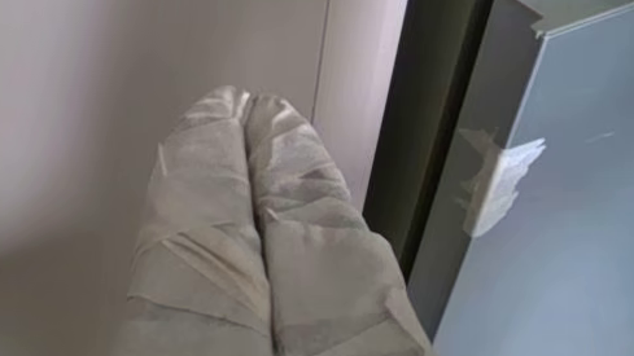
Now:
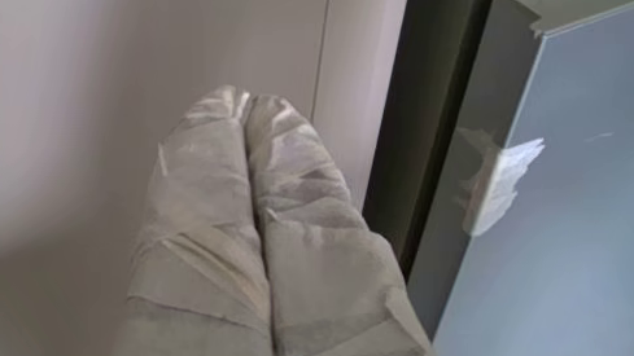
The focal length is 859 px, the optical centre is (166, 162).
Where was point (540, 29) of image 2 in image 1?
[541, 29]
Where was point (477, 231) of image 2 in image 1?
[478, 231]
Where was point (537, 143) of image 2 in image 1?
[538, 143]
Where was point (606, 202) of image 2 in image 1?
[606, 203]
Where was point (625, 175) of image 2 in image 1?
[626, 176]
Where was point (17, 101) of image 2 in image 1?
[17, 103]
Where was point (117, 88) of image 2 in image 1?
[117, 90]
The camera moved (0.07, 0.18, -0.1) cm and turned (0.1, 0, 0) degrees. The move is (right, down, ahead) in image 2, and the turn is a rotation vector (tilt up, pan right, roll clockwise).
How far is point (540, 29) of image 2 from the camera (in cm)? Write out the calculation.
In image 1: (541, 29)
Lens distortion: small
Without the rotation = (541, 29) rotated by (-0.1, 0, 0) degrees = (541, 31)
Disparity in y = 31 - 29 = 2 px, too small to triangulate
Depth ≈ 54.2 cm
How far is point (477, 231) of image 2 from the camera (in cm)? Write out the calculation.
In image 1: (478, 231)
Lens distortion: small
Without the rotation = (478, 231) rotated by (-0.1, 0, 0) degrees = (478, 233)
Disparity in y = 233 - 231 = 2 px, too small to triangulate
Depth ≈ 66.8 cm
